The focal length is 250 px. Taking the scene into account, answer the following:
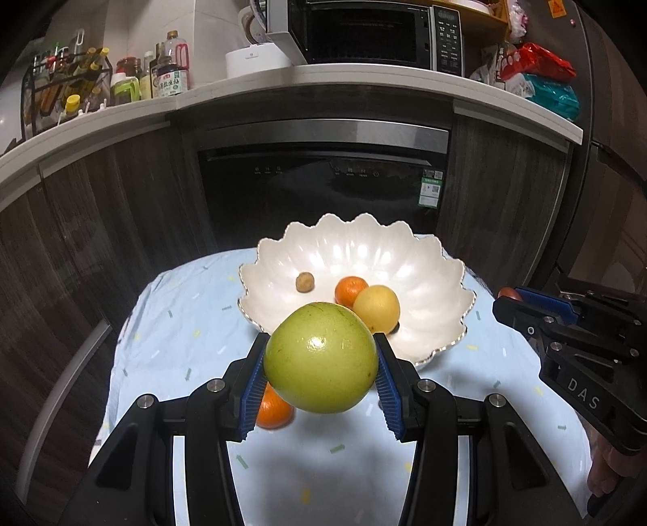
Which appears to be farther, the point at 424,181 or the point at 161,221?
the point at 161,221

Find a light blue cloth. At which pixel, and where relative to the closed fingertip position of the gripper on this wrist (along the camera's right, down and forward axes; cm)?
(190, 316), offset (-18.4, 2.3, 18.7)

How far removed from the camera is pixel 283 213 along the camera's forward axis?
1.934 feet

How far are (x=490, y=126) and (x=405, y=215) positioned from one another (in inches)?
11.18

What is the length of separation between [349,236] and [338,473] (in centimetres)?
33.1

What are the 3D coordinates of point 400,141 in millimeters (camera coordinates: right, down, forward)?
(159, -264, 422)

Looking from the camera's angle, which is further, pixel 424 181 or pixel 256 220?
pixel 256 220

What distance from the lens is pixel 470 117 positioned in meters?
0.348

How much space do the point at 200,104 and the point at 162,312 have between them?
18.99 inches

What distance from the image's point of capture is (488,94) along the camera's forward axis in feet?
0.934

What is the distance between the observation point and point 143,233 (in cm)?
46.0

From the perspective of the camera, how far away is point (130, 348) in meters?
0.256

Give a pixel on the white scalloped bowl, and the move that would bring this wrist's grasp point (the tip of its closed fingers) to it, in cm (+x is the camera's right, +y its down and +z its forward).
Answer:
[429,259], offset (15.9, -5.8, 20.9)

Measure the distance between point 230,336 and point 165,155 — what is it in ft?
1.589

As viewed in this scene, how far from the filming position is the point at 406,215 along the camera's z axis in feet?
1.704

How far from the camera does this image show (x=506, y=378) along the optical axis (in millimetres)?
218

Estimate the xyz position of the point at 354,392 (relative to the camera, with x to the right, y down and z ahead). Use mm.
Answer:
(13, 43, 84)

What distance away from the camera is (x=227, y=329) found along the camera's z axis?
30.3 cm

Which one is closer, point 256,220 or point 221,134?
point 221,134

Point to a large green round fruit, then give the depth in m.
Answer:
[322,358], 0.083 m

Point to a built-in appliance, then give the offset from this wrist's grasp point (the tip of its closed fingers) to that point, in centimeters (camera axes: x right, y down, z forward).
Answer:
(324, 182), offset (0.8, -23.8, 38.9)
